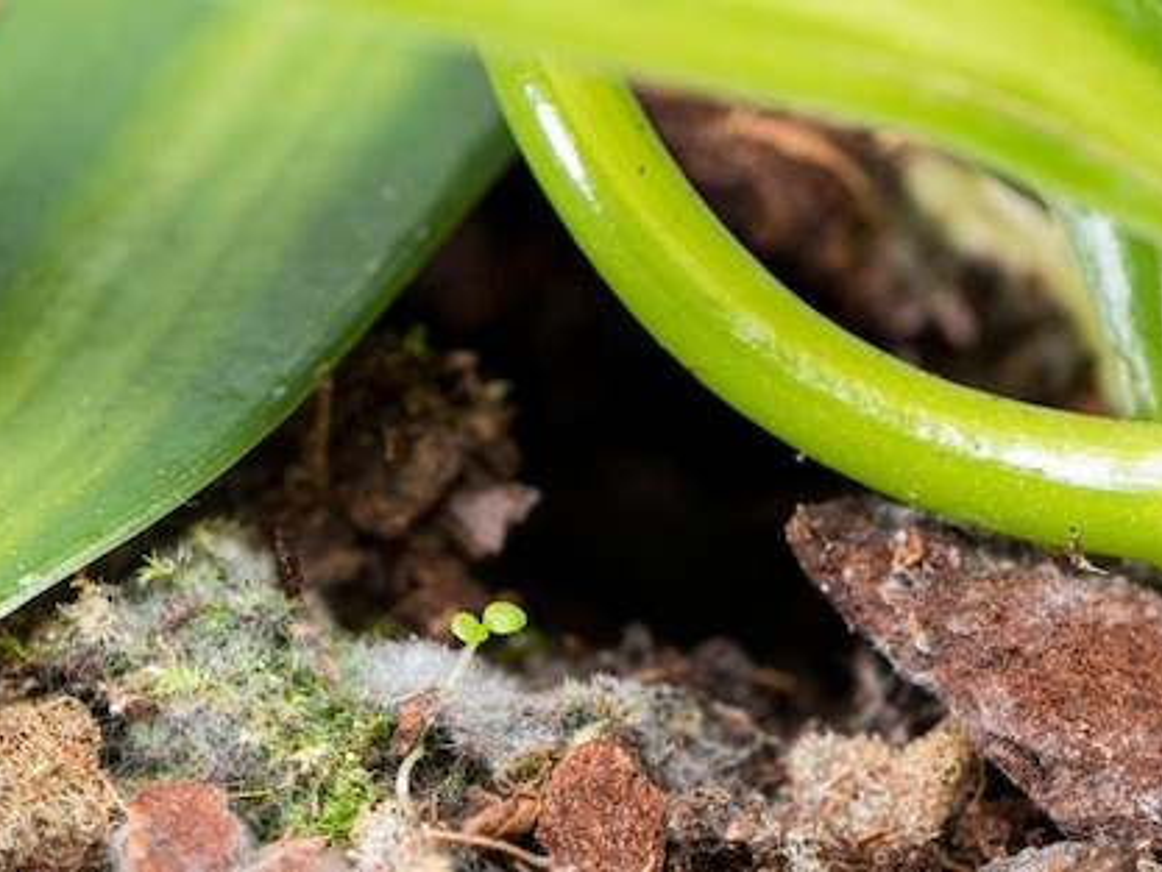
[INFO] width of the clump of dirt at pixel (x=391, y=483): 12 millimetres
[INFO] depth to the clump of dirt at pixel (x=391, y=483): 123 millimetres
